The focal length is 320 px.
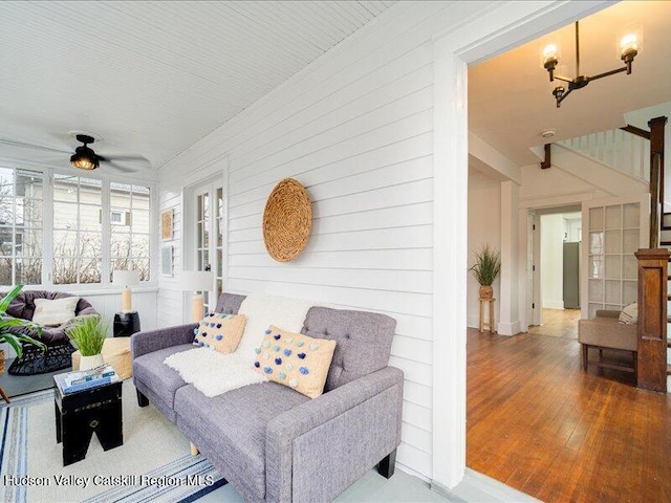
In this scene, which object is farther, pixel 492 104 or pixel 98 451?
pixel 492 104

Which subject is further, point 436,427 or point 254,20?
point 254,20

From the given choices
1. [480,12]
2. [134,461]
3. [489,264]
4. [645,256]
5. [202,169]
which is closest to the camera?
[480,12]

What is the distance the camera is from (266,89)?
305 centimetres

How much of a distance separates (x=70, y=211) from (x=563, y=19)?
6.00 meters

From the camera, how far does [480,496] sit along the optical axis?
167cm

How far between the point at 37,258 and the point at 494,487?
5.86m

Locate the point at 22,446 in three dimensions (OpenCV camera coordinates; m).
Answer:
(-2.11, 1.32, 2.19)

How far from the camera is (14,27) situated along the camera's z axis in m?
2.21

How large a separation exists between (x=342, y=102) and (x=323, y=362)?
6.00ft

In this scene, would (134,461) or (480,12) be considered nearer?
(480,12)

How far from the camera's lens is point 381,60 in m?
2.14

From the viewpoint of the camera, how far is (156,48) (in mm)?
2443

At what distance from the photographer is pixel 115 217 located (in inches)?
205

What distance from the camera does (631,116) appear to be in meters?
4.50

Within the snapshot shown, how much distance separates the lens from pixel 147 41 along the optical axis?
2359 mm

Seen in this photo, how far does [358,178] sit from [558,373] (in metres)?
3.21

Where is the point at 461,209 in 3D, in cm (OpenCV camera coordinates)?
(69, -23, 176)

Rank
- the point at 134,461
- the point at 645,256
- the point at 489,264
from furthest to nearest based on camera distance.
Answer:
the point at 489,264 → the point at 645,256 → the point at 134,461

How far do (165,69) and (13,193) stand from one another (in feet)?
11.4

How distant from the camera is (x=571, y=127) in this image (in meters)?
4.15

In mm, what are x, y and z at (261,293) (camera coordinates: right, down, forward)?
(-722, 415, 3168)

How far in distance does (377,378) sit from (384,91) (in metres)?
1.77
